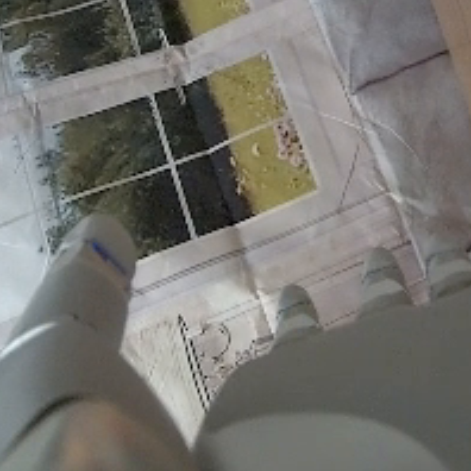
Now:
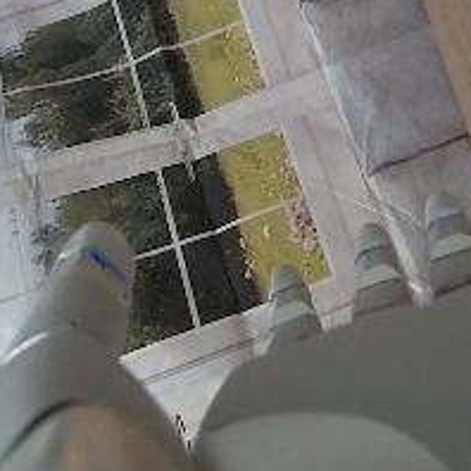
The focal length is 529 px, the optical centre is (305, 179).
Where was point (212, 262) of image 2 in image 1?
[206, 180]
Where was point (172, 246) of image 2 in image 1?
[168, 166]
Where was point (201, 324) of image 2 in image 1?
[197, 236]
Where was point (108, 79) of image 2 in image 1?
[98, 9]
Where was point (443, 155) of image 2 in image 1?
[423, 72]
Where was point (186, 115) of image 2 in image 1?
[175, 41]
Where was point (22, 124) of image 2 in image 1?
[19, 56]
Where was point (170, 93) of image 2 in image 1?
[158, 20]
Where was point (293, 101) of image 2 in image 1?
[278, 24]
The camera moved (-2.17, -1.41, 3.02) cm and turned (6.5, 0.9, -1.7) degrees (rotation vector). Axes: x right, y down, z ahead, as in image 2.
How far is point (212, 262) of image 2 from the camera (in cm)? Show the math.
In image 1: (206, 180)
Lens distortion: small, but non-square pixels can throw off triangulation
Depth by eye ≈ 48.4 cm
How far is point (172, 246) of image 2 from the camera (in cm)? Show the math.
In image 1: (168, 166)
Lens distortion: small, but non-square pixels can throw off triangulation
Depth by eye ≈ 48.7 cm
